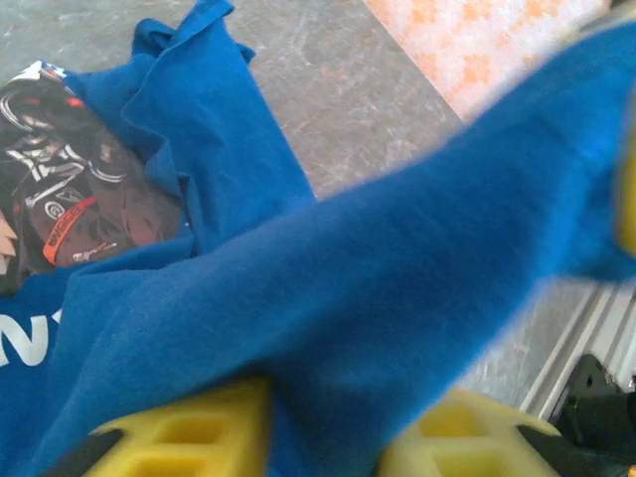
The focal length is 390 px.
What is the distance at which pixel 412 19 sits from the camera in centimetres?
68.7

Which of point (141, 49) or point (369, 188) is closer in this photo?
point (369, 188)

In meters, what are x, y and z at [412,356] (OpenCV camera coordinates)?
(0.016, 0.018, 0.061)

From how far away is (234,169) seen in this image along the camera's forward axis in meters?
0.333

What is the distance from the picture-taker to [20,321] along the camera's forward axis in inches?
7.83

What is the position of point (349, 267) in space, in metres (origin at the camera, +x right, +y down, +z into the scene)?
(0.006, 0.005, 0.063)

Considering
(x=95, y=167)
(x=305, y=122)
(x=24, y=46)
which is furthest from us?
(x=305, y=122)

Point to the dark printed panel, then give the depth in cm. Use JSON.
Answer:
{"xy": [70, 190], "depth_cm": 24.5}

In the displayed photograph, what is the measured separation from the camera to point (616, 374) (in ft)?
1.578

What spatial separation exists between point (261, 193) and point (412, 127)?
28.8cm

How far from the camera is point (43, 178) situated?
0.776ft

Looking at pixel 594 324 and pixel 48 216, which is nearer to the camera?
pixel 48 216

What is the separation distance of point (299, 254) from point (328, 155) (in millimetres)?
380

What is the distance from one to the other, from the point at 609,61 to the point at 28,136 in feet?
0.960

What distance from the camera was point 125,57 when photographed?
0.371 metres

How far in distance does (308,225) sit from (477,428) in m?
0.045

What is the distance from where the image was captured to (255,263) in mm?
70

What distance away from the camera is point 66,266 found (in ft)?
0.745
